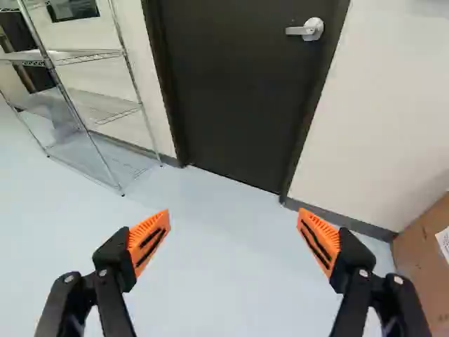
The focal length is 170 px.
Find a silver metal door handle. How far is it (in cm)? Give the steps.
Pixel: (306, 29)
Endpoints: (285, 29), (323, 29)
Apparent span = 323 - 285 = 38 px
Real span ≈ 15.2 cm
Depth = focal length × real span / apparent span = 170 × 15.2 / 38 = 68.0 cm
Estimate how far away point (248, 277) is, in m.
0.851
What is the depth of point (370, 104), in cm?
72.1
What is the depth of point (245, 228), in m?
1.063
